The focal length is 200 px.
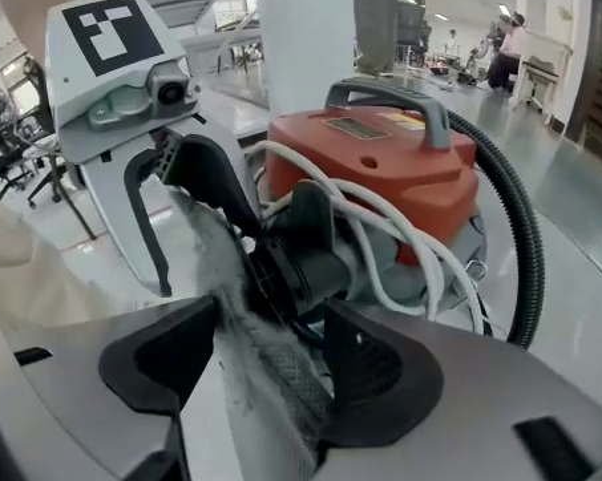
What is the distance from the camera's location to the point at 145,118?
0.089m

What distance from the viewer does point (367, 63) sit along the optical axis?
48.01 inches

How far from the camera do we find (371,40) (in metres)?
1.069

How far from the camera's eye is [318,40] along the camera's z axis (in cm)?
43.4

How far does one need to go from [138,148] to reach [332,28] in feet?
2.316

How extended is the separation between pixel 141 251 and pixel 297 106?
0.678m

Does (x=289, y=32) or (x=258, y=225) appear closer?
(x=258, y=225)

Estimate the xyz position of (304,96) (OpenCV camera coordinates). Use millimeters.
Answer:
(29, -474, 564)

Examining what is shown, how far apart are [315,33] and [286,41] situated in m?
0.094

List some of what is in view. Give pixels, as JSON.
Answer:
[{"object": "white cord", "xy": [415, 250]}, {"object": "black fitting", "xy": [295, 250]}]

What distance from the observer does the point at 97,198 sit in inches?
3.14

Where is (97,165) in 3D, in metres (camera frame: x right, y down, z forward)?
(-0.121, -0.041, 0.077)

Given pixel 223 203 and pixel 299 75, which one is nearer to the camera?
pixel 223 203

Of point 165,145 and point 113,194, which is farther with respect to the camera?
point 165,145

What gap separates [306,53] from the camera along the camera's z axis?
0.454 meters

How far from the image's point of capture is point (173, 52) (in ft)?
0.261

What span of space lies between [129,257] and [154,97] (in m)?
0.102

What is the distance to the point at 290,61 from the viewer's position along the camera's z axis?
1.549 ft
